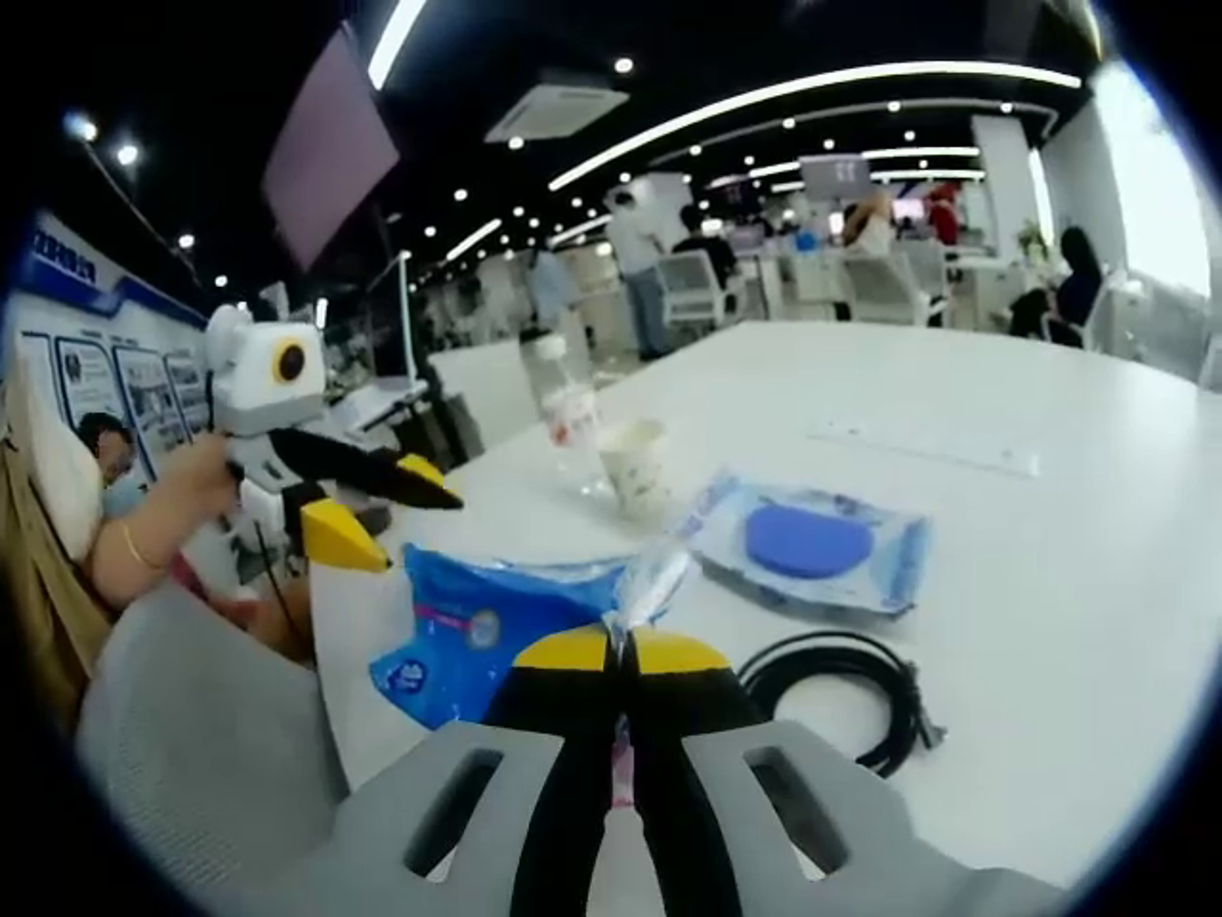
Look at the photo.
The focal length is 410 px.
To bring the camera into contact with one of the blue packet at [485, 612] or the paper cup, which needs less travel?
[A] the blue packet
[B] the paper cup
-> [A]
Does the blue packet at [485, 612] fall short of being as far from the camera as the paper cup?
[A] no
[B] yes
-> [B]
